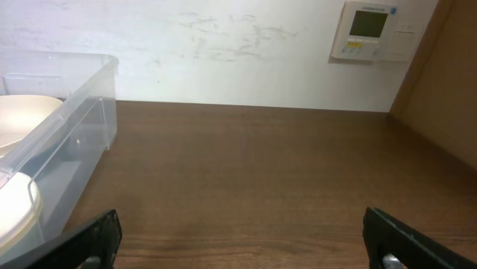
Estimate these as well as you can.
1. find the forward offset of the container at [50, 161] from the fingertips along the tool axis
12.0 cm
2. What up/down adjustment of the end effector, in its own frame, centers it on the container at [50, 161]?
down 4.6 cm
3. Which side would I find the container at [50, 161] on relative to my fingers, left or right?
left
